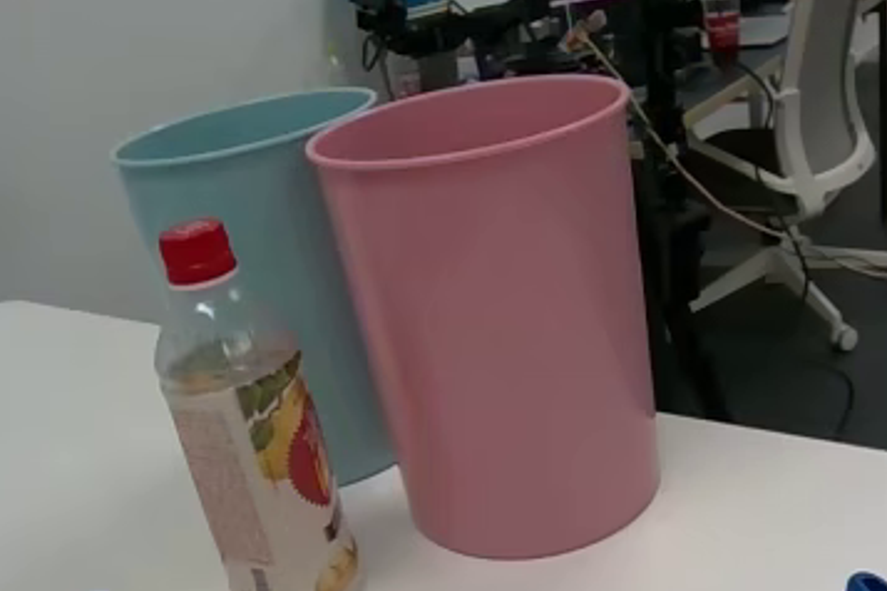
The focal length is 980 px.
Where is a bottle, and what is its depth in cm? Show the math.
Position in the image: (254, 435)
Endpoints: (184, 450), (313, 405)
Size in pixels = sqrt((313 - 184)^2 + (450 - 405)^2) = 137 px
Actual size: about 6.4 cm
Distance from the camera = focal length * actual size / size in pixels = 980 * 6.4 / 137 = 45.8 cm
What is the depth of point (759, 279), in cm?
280.4
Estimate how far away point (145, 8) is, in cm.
178.0
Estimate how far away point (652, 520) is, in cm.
52.9
